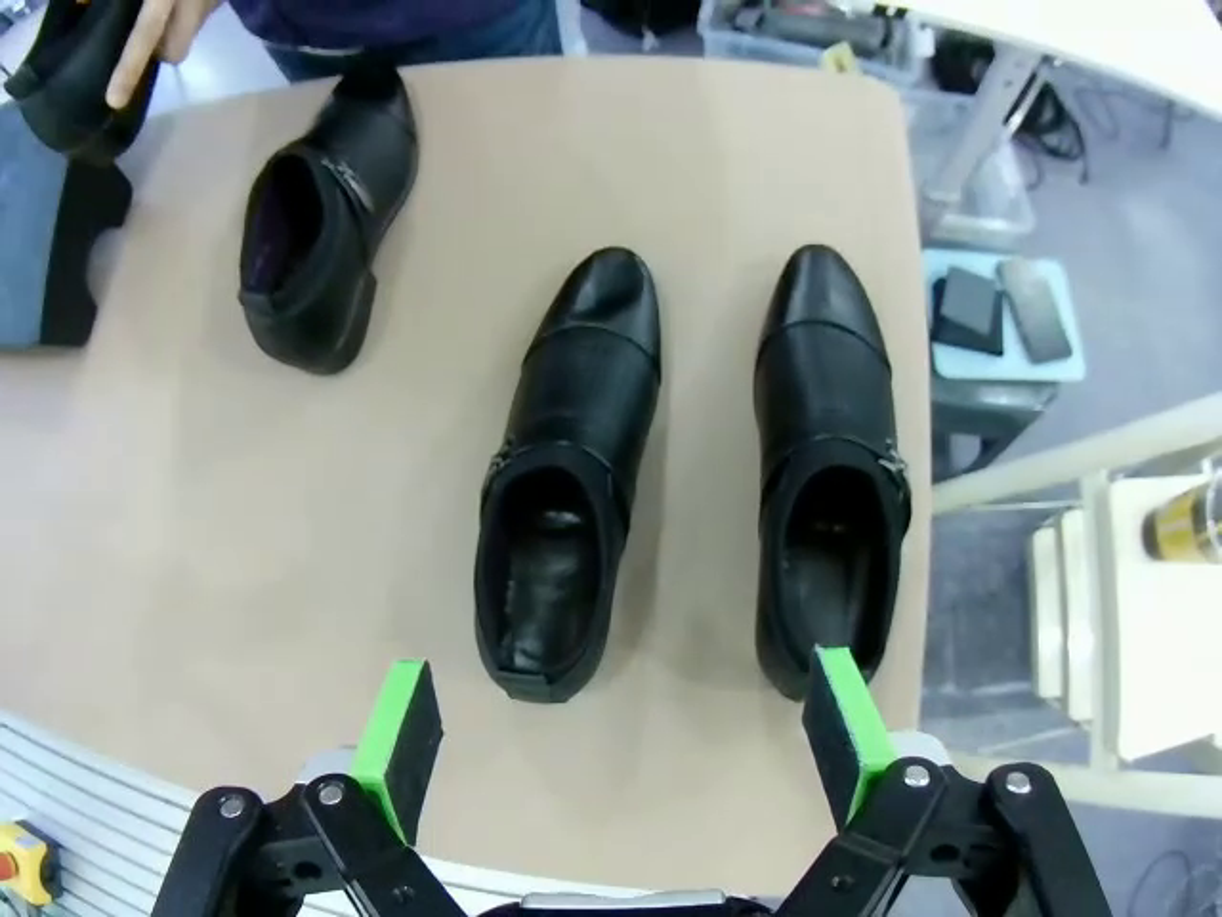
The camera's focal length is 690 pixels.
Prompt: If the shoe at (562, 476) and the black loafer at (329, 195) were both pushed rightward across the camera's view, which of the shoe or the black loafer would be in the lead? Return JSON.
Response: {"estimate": "the shoe"}

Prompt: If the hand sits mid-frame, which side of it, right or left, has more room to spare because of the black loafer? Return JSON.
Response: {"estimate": "right"}

